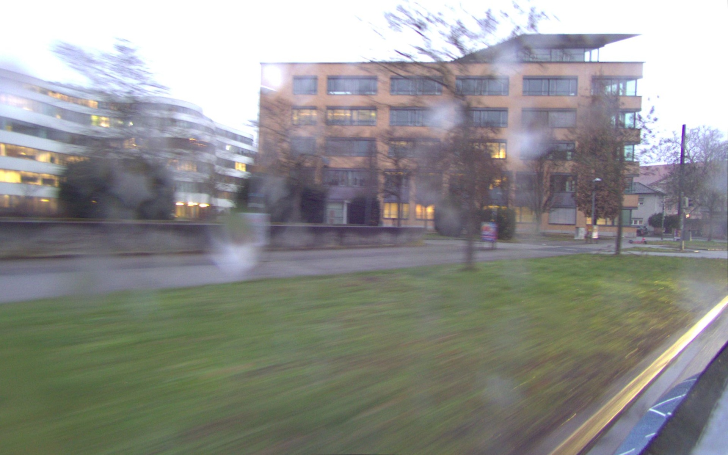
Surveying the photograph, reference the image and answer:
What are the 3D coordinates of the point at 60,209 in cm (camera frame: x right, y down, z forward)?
(-1066, -47, 1343)

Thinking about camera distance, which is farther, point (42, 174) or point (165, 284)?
point (42, 174)

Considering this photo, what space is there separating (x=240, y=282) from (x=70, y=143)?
12004mm

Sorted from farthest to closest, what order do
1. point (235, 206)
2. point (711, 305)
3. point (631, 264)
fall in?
1. point (235, 206)
2. point (631, 264)
3. point (711, 305)

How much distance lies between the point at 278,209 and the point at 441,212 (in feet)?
35.5

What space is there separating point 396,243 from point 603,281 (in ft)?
30.3

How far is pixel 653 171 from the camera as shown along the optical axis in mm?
15242

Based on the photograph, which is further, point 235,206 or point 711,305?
point 235,206

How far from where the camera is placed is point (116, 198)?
47.6 ft

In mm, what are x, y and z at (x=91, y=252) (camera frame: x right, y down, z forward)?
(-6875, 730, 9653)

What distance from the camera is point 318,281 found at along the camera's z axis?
724 centimetres

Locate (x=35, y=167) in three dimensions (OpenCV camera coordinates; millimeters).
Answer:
(-11659, -1923, 13574)

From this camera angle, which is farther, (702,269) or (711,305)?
(702,269)

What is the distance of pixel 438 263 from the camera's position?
10439mm

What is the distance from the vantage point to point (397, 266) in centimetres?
952

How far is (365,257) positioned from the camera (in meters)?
11.7

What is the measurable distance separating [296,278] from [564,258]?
10479mm

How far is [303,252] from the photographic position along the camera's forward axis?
484 inches

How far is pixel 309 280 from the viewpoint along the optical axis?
723cm

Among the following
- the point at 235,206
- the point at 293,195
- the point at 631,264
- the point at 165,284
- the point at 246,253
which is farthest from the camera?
the point at 293,195

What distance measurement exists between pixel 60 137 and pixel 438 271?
1439 cm

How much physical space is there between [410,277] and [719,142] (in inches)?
1680

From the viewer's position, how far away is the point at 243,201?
711 inches
